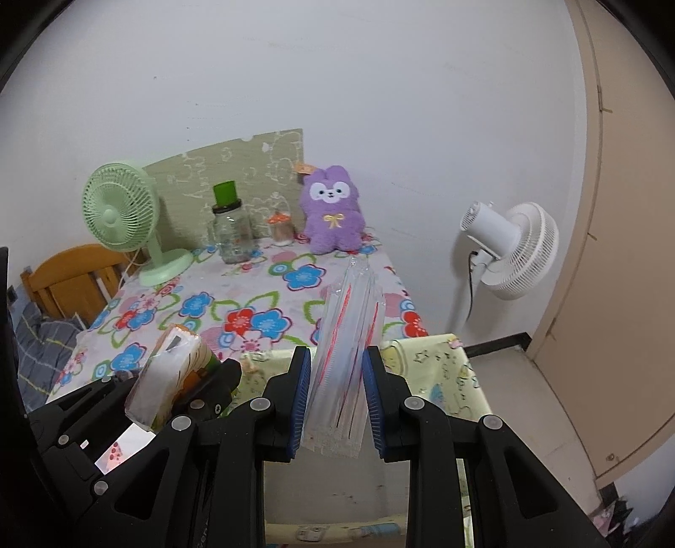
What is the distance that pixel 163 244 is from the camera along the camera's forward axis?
26.35 inches

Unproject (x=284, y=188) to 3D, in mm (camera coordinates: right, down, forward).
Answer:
(-132, -264, 635)

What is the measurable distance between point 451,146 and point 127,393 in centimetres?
80.3

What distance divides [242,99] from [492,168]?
2.400ft

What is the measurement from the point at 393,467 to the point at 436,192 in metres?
0.693

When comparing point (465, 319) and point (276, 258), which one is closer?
point (276, 258)

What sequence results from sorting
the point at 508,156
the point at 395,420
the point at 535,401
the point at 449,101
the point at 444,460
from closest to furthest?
the point at 444,460
the point at 395,420
the point at 449,101
the point at 508,156
the point at 535,401

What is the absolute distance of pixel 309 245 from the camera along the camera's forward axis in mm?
584

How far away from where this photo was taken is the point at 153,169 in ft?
1.773

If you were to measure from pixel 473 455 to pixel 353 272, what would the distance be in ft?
0.352

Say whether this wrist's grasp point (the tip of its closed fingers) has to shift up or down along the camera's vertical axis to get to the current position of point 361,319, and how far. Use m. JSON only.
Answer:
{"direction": "up", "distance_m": 0.021}

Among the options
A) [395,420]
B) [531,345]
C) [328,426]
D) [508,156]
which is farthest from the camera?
[531,345]

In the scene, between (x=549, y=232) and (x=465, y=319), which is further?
(x=465, y=319)

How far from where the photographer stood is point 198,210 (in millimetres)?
634

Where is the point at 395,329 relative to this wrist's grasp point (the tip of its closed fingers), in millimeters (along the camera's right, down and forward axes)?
(86, 23, 239)

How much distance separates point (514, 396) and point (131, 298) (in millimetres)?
1482

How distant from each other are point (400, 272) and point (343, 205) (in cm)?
34.1

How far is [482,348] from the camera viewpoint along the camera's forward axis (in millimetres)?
1130

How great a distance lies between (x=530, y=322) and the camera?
1038mm

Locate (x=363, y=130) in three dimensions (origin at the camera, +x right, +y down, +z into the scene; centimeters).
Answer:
(7.1, -40.0, 56.7)

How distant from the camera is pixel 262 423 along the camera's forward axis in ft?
0.236

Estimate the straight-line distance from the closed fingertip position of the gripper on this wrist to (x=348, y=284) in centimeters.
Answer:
4.0

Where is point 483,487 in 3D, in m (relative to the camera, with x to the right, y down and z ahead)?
(0.041, 0.055, 0.048)

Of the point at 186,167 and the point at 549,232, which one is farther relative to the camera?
the point at 186,167

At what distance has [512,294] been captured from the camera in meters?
0.560

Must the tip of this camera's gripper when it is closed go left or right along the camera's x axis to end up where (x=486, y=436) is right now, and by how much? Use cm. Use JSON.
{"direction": "right", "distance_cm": 4.4}

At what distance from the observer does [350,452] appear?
4.54 inches
